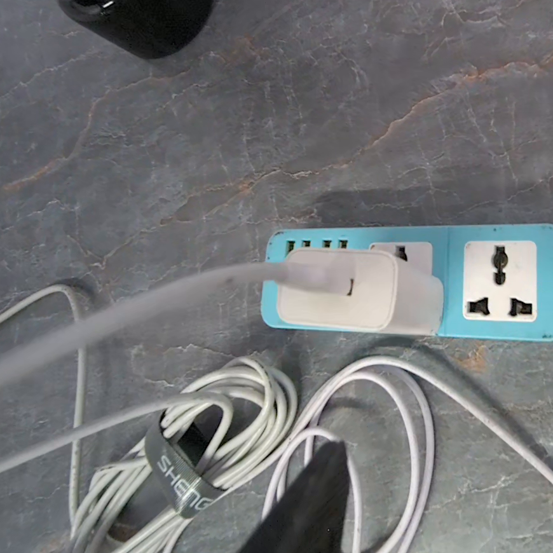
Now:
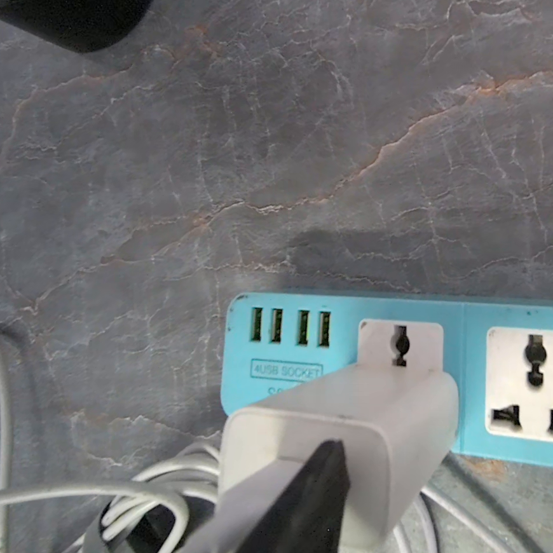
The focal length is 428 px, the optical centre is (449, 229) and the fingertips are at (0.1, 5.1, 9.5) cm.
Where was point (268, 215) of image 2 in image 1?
[300, 179]
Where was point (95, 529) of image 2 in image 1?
[155, 430]
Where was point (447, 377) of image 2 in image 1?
[435, 279]
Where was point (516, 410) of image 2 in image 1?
[486, 301]
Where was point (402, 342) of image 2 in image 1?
[401, 256]
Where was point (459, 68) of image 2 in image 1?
[451, 62]
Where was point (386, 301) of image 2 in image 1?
[389, 229]
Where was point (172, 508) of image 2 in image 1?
[221, 406]
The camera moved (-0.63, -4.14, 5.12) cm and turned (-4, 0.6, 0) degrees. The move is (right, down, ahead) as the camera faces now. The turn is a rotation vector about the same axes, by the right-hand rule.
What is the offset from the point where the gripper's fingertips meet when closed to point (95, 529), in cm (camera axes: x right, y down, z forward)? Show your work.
In image 1: (155, 430)
Lens distortion: small
With the camera's turn undone = (155, 430) rotated by (4, -0.6, 0) degrees = (157, 396)
Shift in y = 396 - 529 = -133 px
Pixels from centre = 396 - 229 = 167 px
Depth = (focal length * move down - pixels from centre * move ahead) / shift = (428 * (-4.14) - 167 * 5.12) / (-133) = (-1771.92 - 855.04) / (-133) = -2626.96 / (-133) = 19.8 cm
Right of the camera ~ -16.5 cm
Down from the camera ~ 13.0 cm
From the fingertips = (right, down, depth) - fingertips = (-16.5, 13.0, 19.8) - (0.1, 5.1, 9.5) = (-16.6, 7.9, 10.3) cm
Between the fingers? no
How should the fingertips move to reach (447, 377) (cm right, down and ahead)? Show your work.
In image 1: (435, 279)
Lens distortion: small
With the camera's turn undone = (435, 279) rotated by (4, -0.6, 0) degrees = (431, 249)
Shift in y = 249 - 377 = -128 px
Pixels from centre = 249 - 229 = 20 px
Depth = (focal length * move down - pixels from centre * move ahead) / shift = (428 * (-4.14) - 20 * 5.12) / (-128) = (-1771.92 - 102.4) / (-128) = -1874.32 / (-128) = 14.6 cm
Right of the camera ~ -0.1 cm
Down from the camera ~ 4.7 cm
From the fingertips = (right, down, depth) - fingertips = (-0.1, 4.7, 14.6) - (0.1, 5.1, 9.5) = (-0.2, -0.4, 5.1) cm
Between the fingers? no
